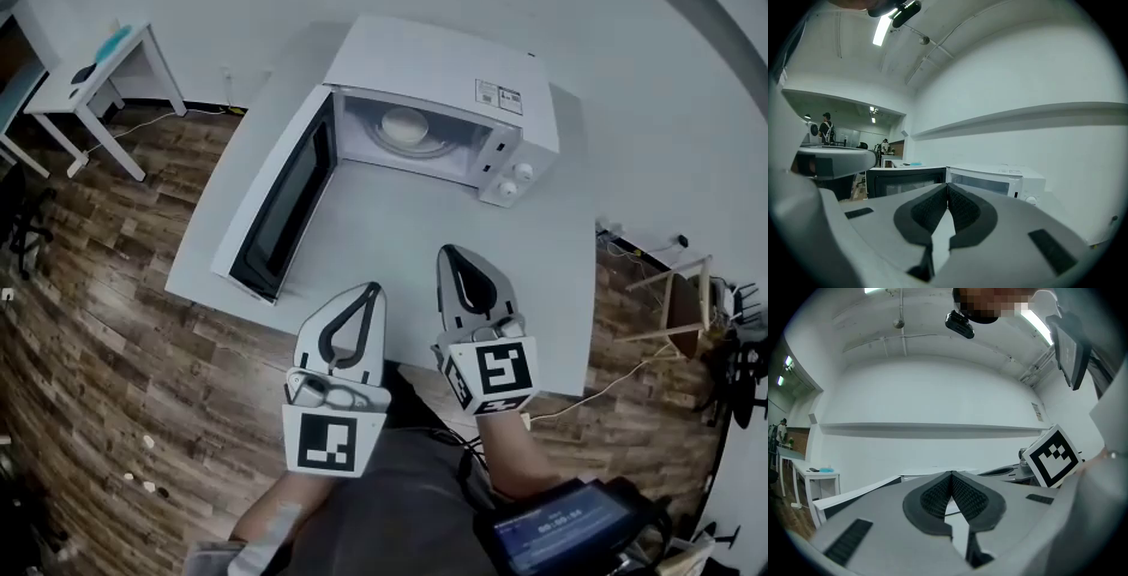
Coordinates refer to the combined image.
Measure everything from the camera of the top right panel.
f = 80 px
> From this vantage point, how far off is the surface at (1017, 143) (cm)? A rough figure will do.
67
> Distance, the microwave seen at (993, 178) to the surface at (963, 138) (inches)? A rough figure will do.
34
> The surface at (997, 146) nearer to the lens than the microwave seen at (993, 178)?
no
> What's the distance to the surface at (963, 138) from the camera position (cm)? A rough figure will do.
113
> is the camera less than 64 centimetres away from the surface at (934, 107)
no
